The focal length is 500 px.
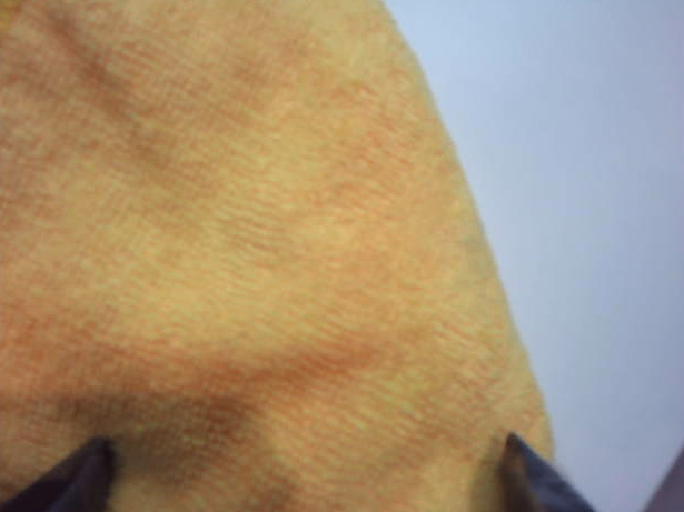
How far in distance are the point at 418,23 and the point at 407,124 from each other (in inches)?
3.28

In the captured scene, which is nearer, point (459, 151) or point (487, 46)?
point (459, 151)

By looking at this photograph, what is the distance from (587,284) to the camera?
0.15 m

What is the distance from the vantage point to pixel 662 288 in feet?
0.51

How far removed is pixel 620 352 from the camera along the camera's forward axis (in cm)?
14.2

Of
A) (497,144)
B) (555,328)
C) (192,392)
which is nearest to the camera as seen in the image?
(192,392)

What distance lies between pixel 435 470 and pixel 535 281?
0.230 ft

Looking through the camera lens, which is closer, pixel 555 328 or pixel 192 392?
pixel 192 392

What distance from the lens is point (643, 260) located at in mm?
157

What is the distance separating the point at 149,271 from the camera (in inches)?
3.88

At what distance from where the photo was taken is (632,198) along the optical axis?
166 millimetres

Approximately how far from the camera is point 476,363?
0.331 ft

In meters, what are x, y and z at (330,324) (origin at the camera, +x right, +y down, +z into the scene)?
(-0.002, 0.013, 0.096)

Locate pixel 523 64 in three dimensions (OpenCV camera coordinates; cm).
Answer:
(6.4, -6.8, 17.8)

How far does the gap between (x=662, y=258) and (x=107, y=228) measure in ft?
0.52

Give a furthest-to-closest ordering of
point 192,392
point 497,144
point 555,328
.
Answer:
point 497,144, point 555,328, point 192,392

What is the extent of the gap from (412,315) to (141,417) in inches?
2.07

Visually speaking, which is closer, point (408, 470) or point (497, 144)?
point (408, 470)

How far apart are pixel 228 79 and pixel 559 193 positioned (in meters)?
0.11

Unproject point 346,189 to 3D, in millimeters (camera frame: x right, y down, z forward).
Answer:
(1, -13, 102)

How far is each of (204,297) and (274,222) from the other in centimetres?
2.0

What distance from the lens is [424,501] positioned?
9.5 centimetres

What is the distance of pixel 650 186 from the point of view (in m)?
0.17
